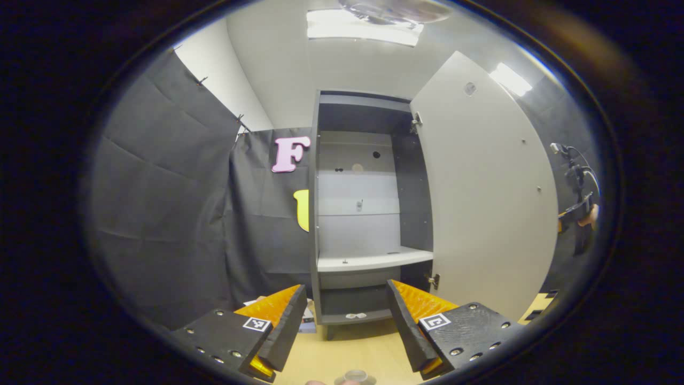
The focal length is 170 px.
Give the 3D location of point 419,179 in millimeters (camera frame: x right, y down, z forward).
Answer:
(291, -67, 589)

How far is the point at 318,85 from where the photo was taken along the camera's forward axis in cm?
194.5

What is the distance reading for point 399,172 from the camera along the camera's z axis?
2.526 feet

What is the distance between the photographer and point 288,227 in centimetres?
100.5

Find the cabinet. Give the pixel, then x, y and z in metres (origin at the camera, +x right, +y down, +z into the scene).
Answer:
(368, 214), at (0.123, 0.095, 0.759)

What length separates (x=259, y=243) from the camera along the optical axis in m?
0.936

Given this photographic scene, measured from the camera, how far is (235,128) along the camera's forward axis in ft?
3.800

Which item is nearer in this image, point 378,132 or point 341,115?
point 341,115

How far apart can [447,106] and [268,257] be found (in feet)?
3.894

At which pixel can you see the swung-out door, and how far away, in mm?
(486, 198), 278 mm

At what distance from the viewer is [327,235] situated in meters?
0.716

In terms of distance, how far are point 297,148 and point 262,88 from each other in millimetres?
1709

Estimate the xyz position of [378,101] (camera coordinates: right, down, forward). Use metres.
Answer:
(0.147, -0.424, 0.574)

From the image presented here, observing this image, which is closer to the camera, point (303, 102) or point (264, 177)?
point (264, 177)

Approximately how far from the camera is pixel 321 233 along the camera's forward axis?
715 mm

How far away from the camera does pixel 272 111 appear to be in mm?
2452

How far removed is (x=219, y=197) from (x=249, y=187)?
22.6cm

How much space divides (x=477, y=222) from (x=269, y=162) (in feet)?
4.211

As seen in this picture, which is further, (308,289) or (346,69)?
(346,69)
